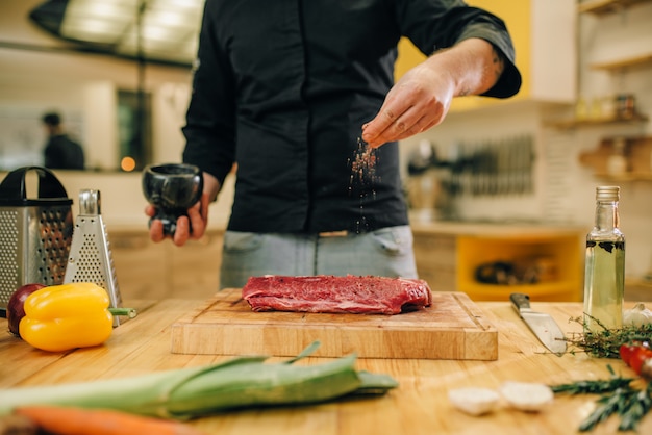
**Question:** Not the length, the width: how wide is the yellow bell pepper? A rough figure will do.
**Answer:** roughly 8 centimetres

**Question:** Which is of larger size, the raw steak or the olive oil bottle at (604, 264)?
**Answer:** the raw steak

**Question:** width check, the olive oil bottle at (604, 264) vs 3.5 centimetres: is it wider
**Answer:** yes

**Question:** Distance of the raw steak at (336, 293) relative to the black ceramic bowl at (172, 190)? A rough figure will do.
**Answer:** roughly 28 centimetres

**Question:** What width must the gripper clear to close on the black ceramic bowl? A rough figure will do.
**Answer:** roughly 8 centimetres

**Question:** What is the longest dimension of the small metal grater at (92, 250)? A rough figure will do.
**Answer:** roughly 18 centimetres

